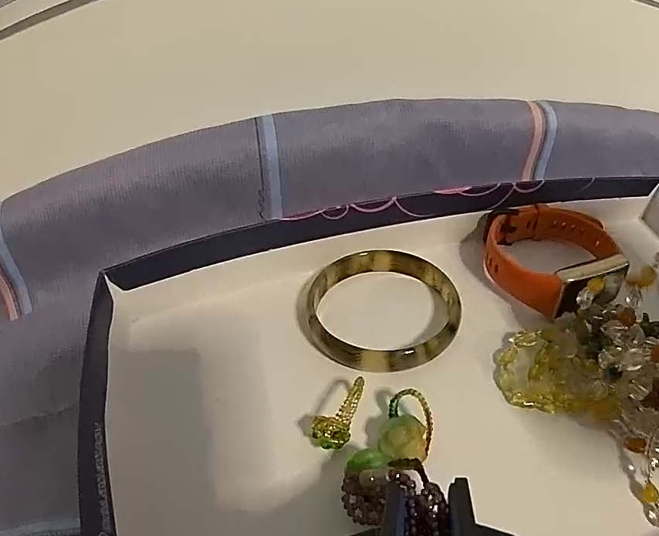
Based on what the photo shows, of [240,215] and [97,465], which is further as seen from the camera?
[240,215]

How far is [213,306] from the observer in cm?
20.0

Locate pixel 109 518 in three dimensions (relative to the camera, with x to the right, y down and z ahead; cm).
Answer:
(-6.9, 6.8, 11.5)

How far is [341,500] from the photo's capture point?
0.135 meters

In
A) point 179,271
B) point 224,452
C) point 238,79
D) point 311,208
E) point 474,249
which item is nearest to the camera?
point 224,452

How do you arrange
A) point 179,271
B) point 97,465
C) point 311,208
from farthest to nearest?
point 311,208 → point 179,271 → point 97,465

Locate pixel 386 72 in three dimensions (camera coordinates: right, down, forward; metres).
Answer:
(0.028, -0.116, 0.261)

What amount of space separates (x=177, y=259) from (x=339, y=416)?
3.75 inches

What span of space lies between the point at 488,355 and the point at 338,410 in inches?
2.45

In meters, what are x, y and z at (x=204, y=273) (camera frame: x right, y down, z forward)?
(-0.054, 0.001, 0.198)

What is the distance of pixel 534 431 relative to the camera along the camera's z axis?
0.147m

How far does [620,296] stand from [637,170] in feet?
0.596

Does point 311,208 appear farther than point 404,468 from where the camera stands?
Yes

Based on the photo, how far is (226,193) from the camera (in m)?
0.256

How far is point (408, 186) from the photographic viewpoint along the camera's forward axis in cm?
27.8

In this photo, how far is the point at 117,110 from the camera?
235 millimetres

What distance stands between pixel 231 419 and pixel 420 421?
6.7 cm

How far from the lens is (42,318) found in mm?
209

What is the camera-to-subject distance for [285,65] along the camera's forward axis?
0.809 feet

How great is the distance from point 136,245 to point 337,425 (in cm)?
16.7

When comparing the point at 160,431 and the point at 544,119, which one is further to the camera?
the point at 544,119

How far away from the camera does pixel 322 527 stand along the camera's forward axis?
0.421 feet

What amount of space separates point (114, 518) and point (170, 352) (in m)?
0.076
